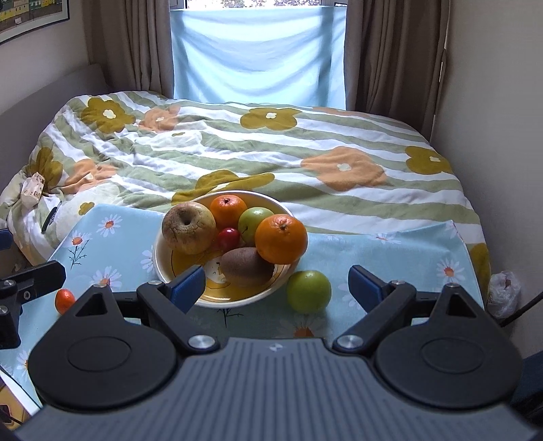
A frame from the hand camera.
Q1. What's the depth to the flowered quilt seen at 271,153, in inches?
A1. 35.9 in

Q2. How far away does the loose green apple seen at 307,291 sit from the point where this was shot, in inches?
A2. 10.3 in

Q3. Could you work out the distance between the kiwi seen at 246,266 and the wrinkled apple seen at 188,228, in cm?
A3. 8.8 cm

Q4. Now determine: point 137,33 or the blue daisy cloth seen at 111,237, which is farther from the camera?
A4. Point 137,33

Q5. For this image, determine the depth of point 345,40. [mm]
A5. 1119 mm

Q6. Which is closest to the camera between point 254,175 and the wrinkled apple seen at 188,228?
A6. The wrinkled apple seen at 188,228

